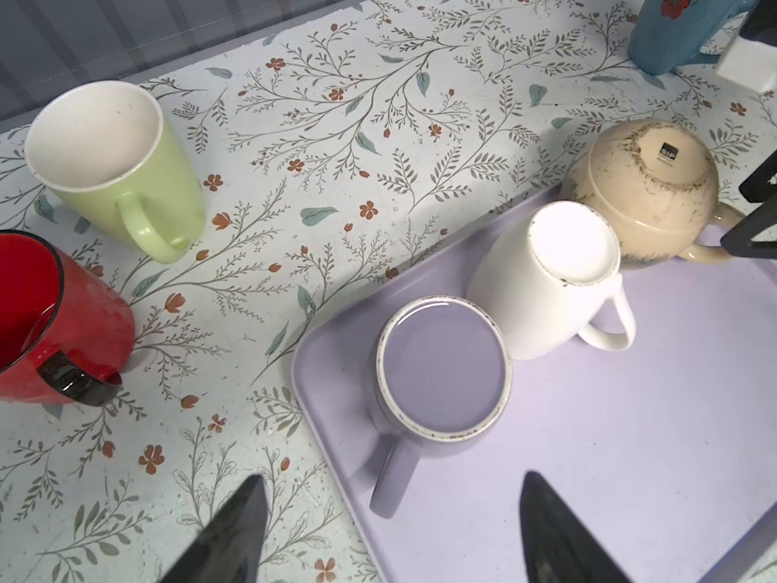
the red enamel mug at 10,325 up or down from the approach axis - down
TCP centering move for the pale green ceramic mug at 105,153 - left by 0.209 m, up by 0.027 m
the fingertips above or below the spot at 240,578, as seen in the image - above
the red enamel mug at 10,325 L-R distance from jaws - left by 0.263 m
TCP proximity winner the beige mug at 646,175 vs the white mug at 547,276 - the white mug
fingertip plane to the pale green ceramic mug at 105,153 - 0.241 m
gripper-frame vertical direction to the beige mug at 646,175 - up
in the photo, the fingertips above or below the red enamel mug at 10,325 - below
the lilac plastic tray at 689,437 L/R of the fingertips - right
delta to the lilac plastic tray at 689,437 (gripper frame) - right by 0.215 m, down by 0.140 m, forward by 0.140 m
